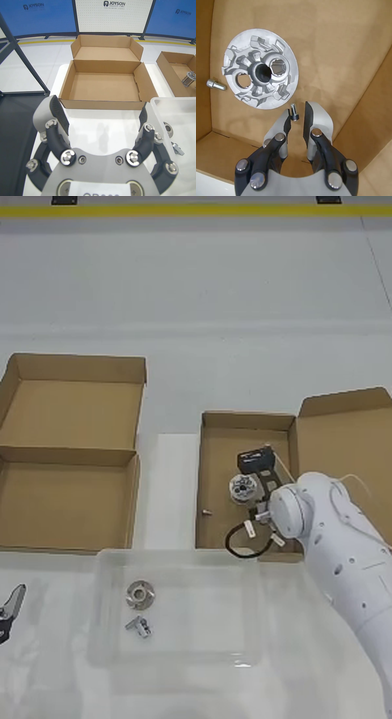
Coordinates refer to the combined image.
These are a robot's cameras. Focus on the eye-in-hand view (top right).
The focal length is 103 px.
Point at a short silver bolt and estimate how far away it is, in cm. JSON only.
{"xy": [216, 85], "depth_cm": 13.5}
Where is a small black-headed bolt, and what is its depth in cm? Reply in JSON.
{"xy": [294, 113], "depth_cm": 11.9}
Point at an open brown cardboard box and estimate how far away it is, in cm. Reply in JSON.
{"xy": [338, 45], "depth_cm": 11.5}
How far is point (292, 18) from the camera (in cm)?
10.7
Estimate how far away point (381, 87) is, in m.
0.116
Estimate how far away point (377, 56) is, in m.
0.117
